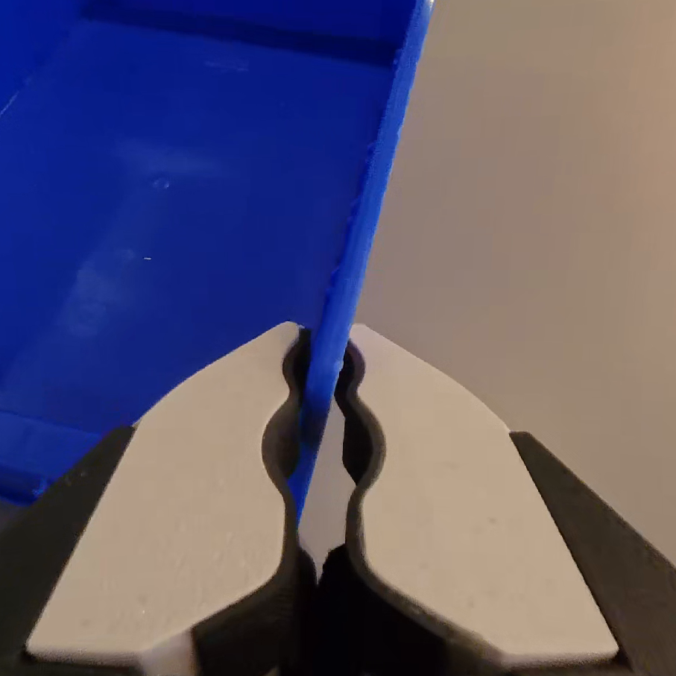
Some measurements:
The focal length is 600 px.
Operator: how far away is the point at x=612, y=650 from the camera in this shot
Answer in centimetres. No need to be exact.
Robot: 6cm
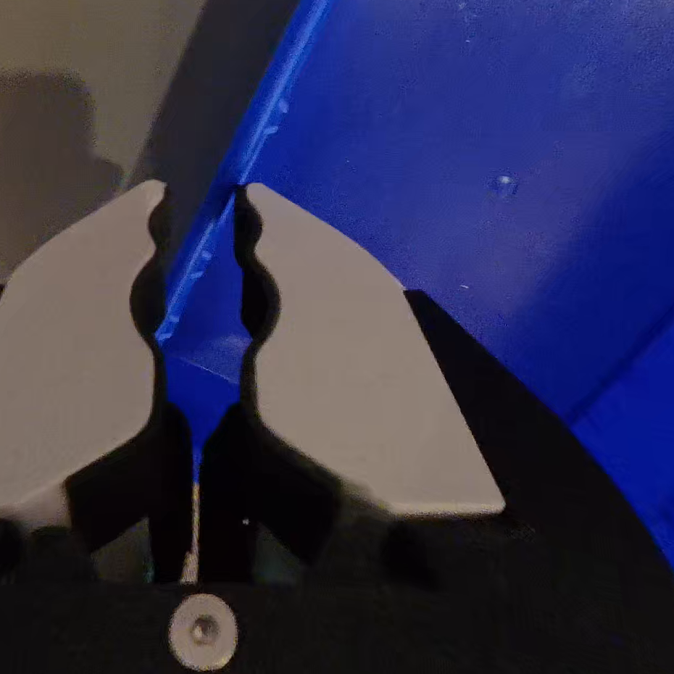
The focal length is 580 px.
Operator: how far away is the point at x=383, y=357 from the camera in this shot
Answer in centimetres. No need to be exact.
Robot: 9cm
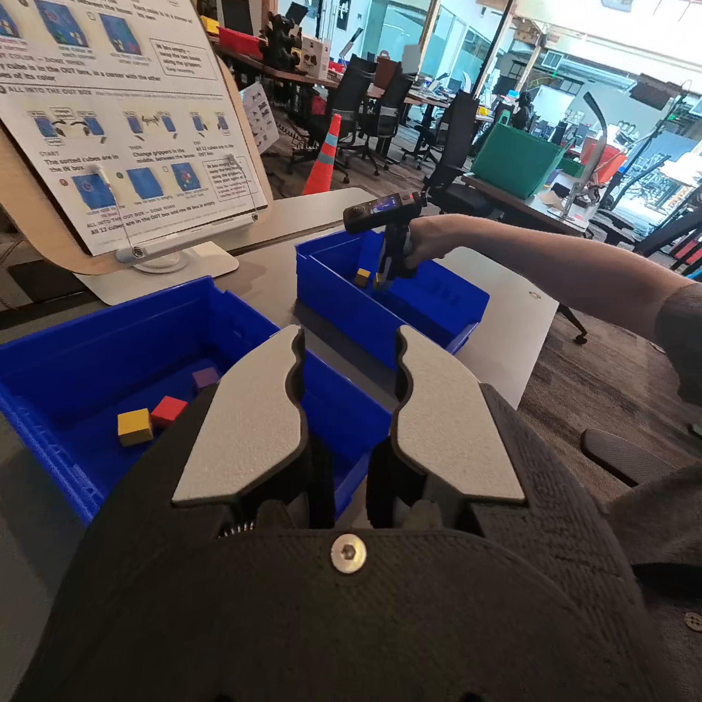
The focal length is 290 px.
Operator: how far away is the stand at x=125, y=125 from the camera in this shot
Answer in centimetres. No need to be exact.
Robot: 34cm
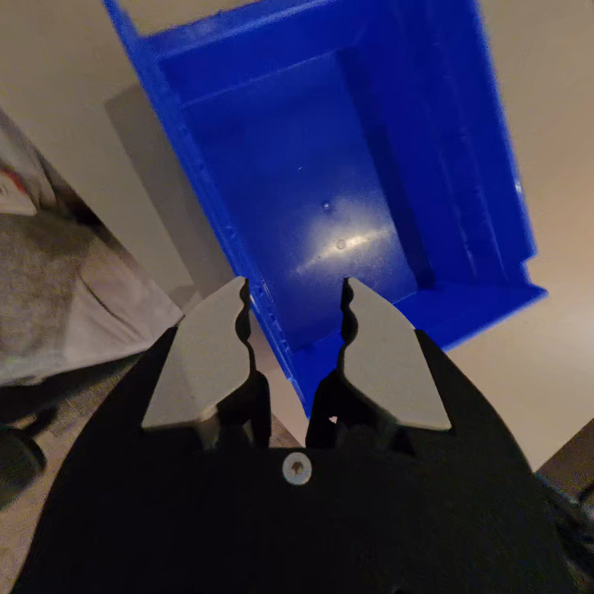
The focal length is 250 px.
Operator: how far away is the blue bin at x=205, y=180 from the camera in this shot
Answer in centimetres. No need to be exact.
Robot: 15cm
